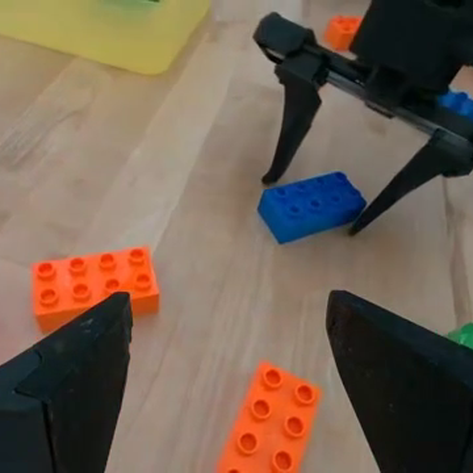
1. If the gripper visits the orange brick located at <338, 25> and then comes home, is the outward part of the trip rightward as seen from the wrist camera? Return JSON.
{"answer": "yes"}
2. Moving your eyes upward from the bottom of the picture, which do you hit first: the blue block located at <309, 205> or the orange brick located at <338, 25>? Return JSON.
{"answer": "the blue block"}
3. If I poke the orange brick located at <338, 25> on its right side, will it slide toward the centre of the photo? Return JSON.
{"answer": "yes"}
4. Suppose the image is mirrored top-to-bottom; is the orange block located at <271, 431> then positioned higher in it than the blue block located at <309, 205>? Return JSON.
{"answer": "yes"}
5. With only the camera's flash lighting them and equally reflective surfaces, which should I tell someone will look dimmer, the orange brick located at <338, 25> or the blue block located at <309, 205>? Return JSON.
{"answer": "the orange brick"}
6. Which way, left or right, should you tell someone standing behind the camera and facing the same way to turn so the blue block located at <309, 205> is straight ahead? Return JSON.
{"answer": "right"}
